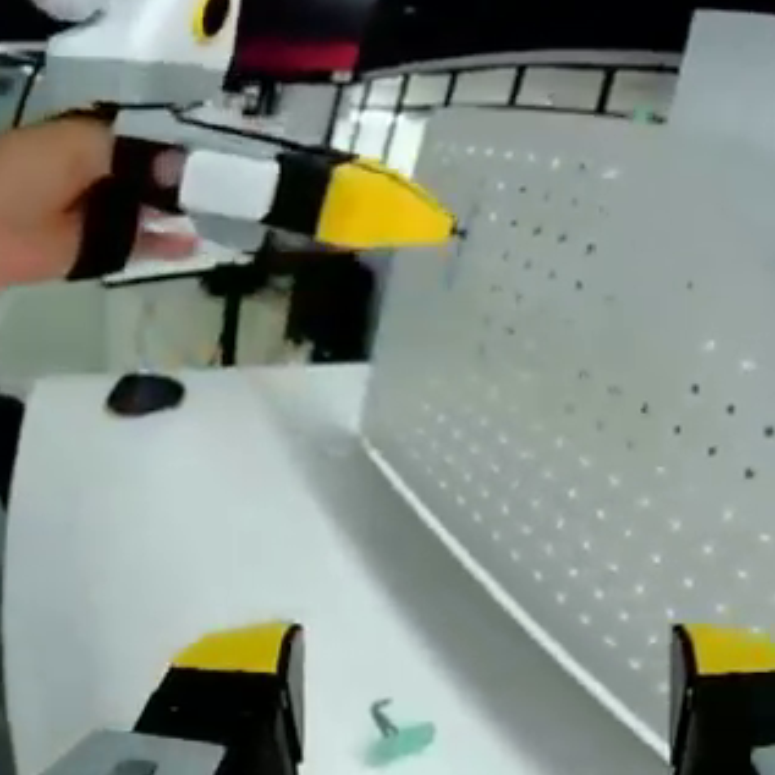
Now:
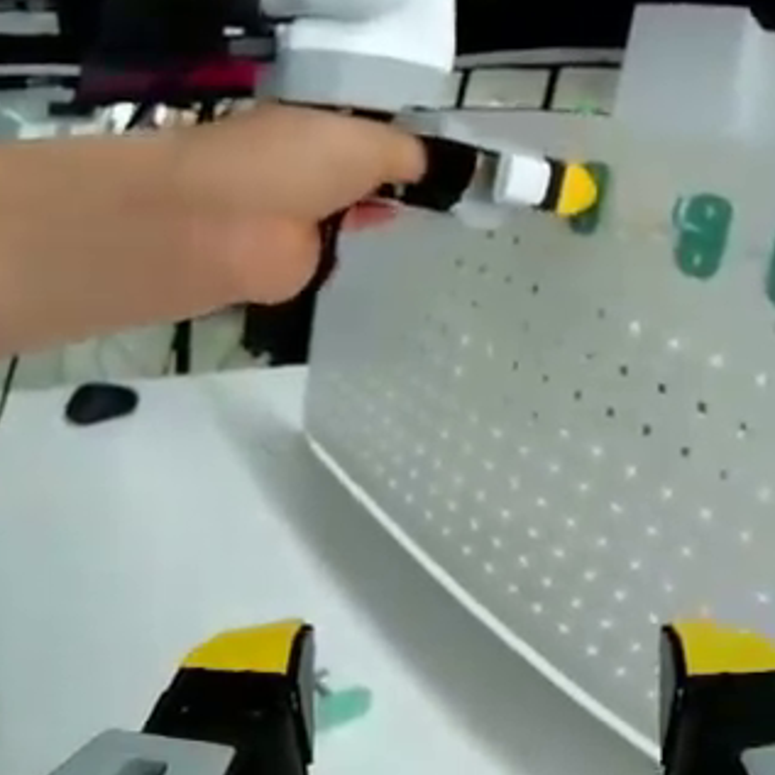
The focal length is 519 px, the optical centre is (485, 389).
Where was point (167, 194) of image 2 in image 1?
moved
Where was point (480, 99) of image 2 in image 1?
[533, 97]
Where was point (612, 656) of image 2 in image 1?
[655, 671]
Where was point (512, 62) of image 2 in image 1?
[567, 61]
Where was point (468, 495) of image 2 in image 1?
[523, 501]
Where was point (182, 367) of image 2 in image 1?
[228, 358]
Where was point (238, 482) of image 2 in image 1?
[286, 474]
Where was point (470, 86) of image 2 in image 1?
[524, 84]
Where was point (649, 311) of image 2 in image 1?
[722, 332]
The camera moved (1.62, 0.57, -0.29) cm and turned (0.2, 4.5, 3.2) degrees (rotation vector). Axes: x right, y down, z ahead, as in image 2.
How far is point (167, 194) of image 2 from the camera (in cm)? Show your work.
In image 1: it moved, so can't triangulate
Estimated depth: about 11.9 cm
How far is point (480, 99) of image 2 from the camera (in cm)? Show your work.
In image 1: (533, 97)
Lens distortion: too large to triangulate
Estimated depth: about 407.0 cm
